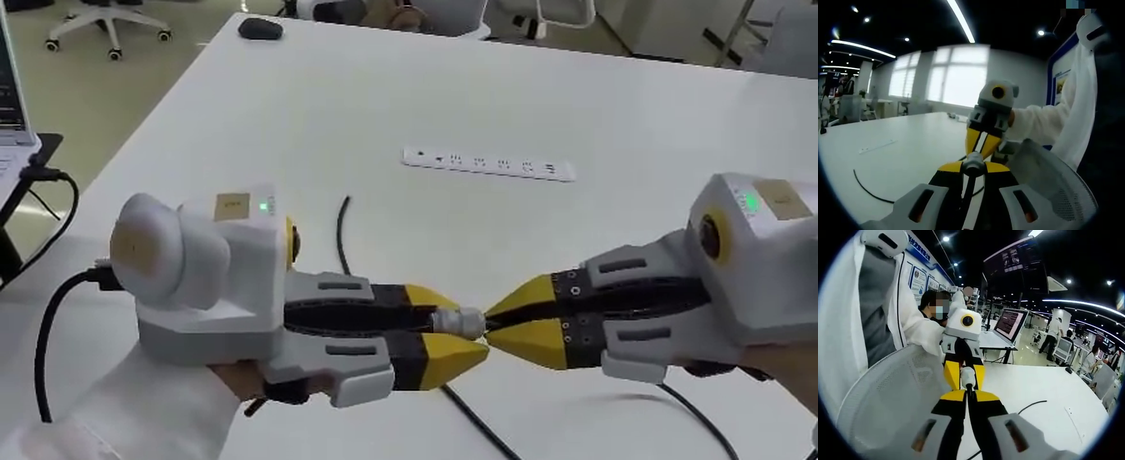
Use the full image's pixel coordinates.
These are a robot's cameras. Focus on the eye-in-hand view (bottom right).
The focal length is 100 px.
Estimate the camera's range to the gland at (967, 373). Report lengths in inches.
~6 inches.
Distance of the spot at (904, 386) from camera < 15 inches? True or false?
True.
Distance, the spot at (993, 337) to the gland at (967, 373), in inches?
~25 inches.
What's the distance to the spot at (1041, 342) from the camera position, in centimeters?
~350 centimeters.
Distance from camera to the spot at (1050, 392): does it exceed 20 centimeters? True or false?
True.
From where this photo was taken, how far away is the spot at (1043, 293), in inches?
~15 inches.
